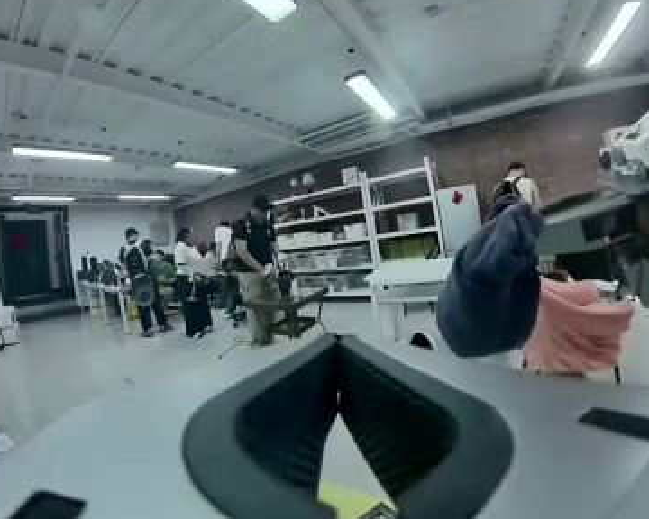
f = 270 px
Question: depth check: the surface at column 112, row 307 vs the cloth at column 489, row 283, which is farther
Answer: surface at column 112, row 307

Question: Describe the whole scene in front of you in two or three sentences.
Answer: You are in a large indoor workspace with a white ceiling, long bright lights and a brown back wall lined with white shelves. Several people are standing around, mostly on the left, near a row of tables. Your dark gripper jaws are in the foreground, with a dark blue fabric item and a pink garment on the right.

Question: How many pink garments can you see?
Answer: You can see one pink garment.

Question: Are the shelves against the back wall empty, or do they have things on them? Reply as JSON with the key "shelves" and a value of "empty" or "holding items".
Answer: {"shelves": "holding items"}

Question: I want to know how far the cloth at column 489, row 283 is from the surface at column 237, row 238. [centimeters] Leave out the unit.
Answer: 268

